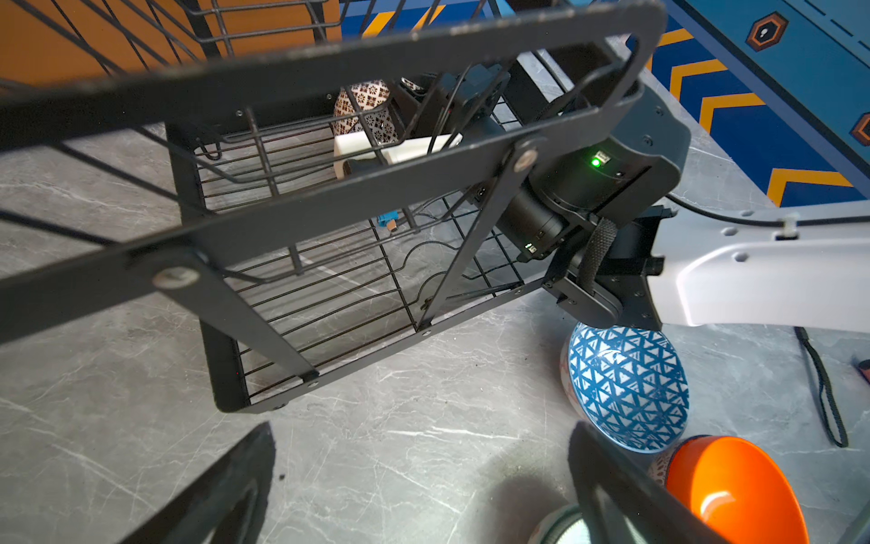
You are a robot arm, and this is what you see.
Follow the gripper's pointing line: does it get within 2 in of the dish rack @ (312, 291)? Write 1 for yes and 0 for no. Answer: 0
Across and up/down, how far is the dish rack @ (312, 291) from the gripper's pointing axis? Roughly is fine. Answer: Move the gripper 11 cm to the left and 7 cm down.
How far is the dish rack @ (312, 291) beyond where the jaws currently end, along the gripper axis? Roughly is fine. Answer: It's 21 cm.
